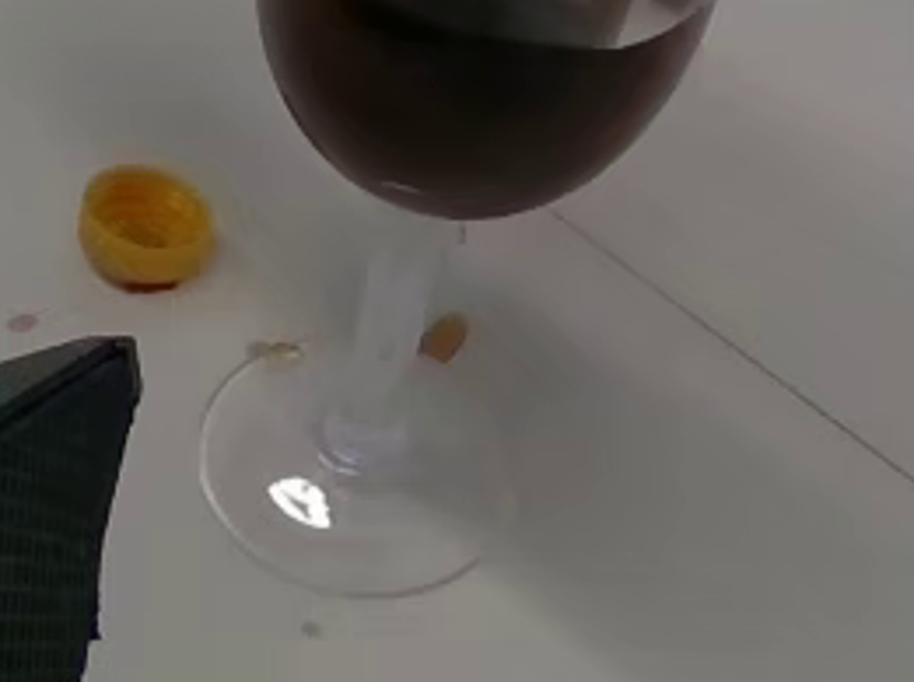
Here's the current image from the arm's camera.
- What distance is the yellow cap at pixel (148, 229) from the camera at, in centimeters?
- 31.8 cm
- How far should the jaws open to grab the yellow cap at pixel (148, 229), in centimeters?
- 3.0 cm
